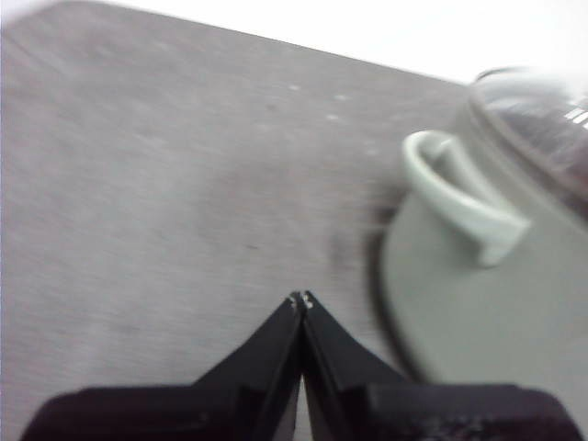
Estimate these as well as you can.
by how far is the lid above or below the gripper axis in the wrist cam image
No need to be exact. Jog 42mm up.
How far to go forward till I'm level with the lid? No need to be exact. Roughly 186mm ahead of the tips.
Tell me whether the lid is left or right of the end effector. My answer: right.
